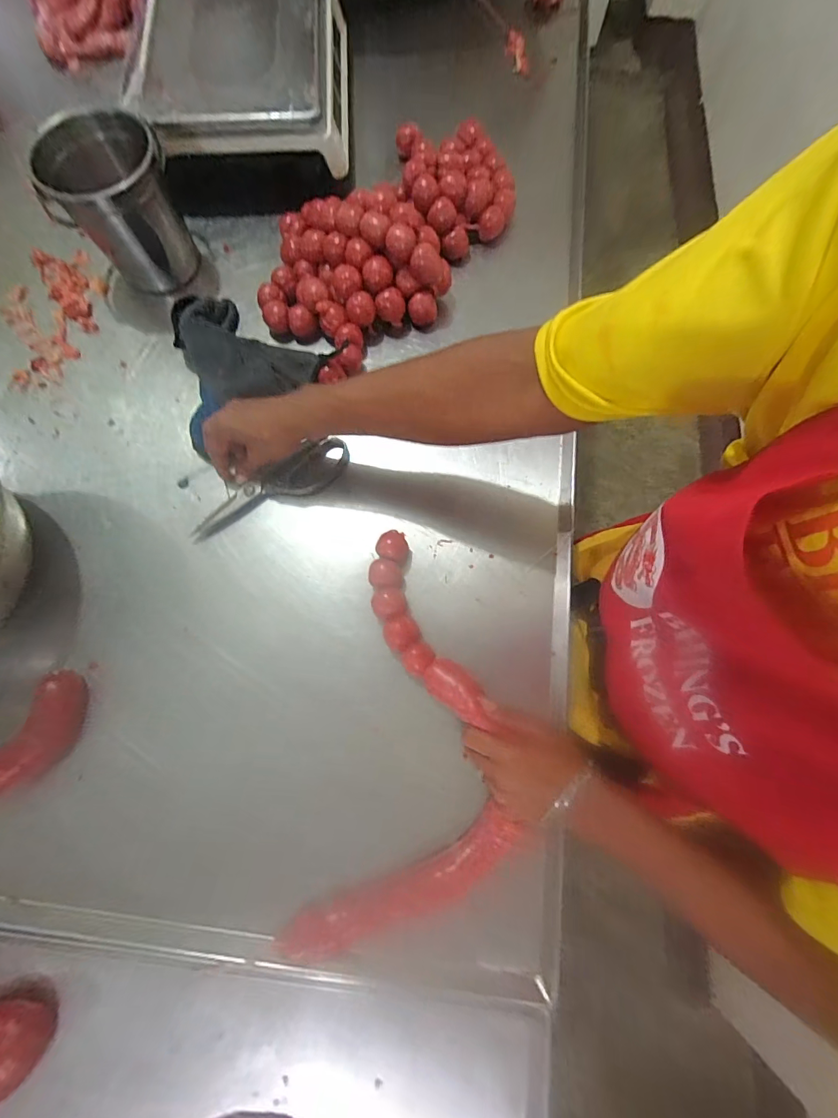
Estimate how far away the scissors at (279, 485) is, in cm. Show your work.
Edges: (192, 540), (347, 448)
Real size parallel to the image plane ≈ 21.3 cm
Size in pixels = √((347 - 192)² + (540 - 448)²) = 180 px
Focal length ≈ 420 px
Depth = focal length · real size / size in pixels = 420 · 21.3 / 180 = 49.7 cm
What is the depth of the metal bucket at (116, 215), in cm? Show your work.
Edges: (84, 110), (154, 297)
Real size parallel to the image plane ≈ 24.4 cm
Size in pixels = √((154 - 84)² + (297 - 110)²) = 200 px
Depth = focal length · real size / size in pixels = 420 · 24.4 / 200 = 51.2 cm
